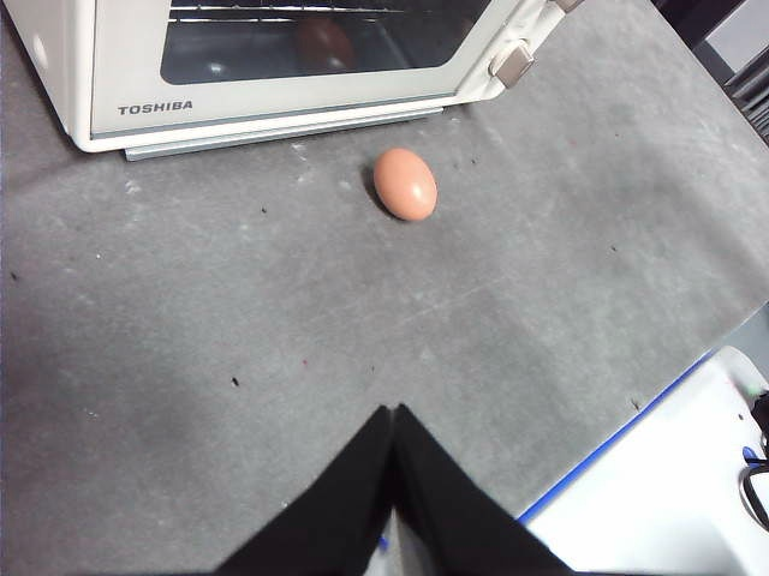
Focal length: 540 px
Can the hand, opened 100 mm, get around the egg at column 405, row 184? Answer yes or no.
Yes
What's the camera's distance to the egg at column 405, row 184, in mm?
403
